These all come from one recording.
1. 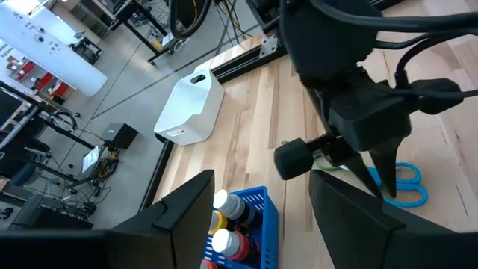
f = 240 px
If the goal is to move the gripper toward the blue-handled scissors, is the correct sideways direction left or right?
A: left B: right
B: right
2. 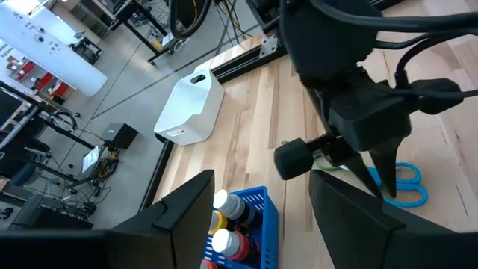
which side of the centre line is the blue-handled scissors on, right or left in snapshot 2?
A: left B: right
B: right
